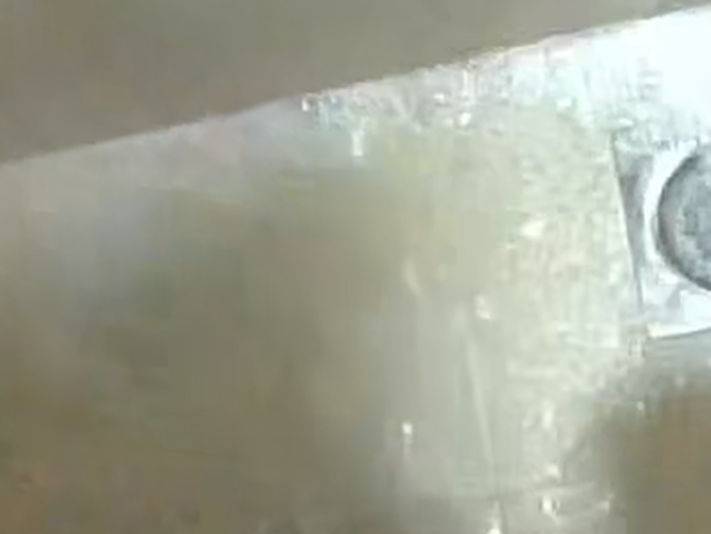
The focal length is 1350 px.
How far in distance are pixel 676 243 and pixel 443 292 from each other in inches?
4.42

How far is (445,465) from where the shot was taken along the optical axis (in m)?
0.636

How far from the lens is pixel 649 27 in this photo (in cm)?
62.3

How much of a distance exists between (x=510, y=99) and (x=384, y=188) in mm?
72

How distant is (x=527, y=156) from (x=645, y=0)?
0.091m

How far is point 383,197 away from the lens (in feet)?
2.127

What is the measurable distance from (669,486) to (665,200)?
134 millimetres

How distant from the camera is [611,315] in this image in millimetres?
623

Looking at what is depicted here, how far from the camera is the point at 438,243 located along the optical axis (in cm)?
64.4

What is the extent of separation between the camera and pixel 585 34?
625mm

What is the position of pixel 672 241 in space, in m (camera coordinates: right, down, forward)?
(0.150, -0.012, 0.632)

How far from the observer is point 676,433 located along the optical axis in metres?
0.613

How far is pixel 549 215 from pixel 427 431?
0.117 metres

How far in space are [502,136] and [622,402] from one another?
0.137 m

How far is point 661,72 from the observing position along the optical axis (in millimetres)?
623

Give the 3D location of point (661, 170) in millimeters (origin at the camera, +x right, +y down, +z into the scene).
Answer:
(144, -46, 629)

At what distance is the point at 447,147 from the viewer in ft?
2.107

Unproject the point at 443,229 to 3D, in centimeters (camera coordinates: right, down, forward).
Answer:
(4.2, -1.8, 64.4)
